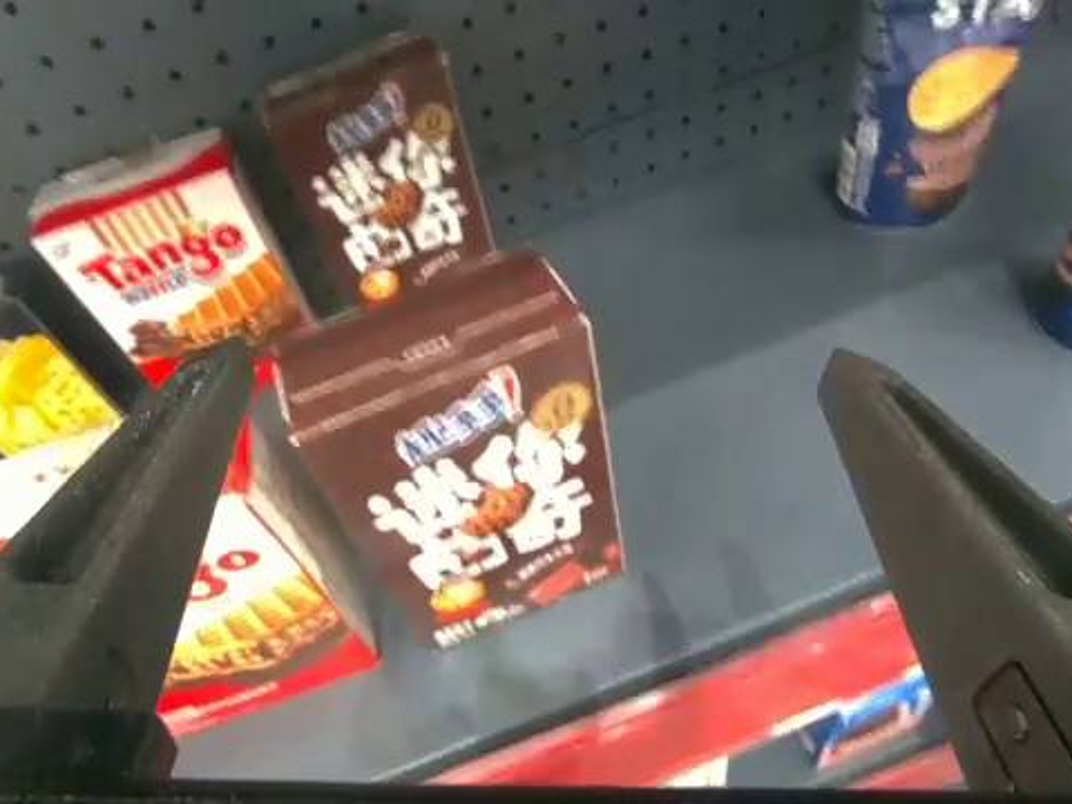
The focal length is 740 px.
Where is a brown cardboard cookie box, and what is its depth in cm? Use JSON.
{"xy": [476, 456], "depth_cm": 23.5}
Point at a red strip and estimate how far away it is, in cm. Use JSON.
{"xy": [704, 715], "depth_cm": 29.6}
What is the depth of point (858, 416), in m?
0.113
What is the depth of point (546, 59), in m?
0.422
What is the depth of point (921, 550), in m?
0.097
